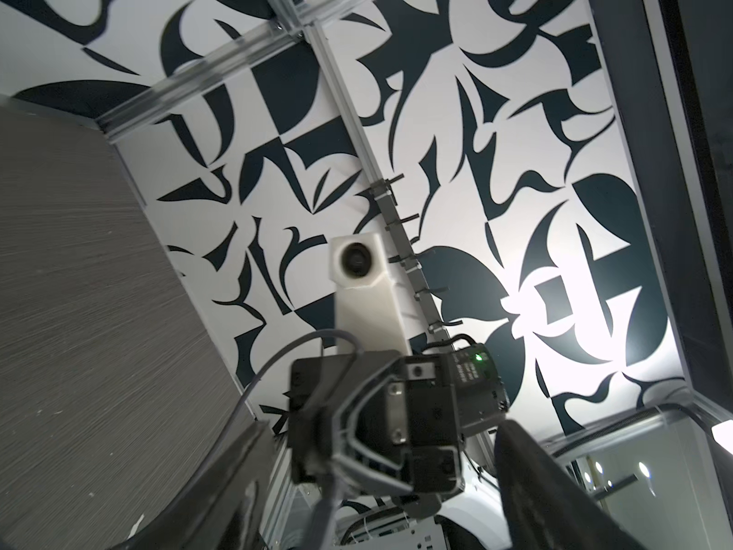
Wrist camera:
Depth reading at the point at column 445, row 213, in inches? 25.6 in
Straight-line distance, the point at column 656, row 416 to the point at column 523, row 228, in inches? 20.4 in
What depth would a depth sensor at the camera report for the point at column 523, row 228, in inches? 25.4 in
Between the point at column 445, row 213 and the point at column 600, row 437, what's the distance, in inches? 24.1 in
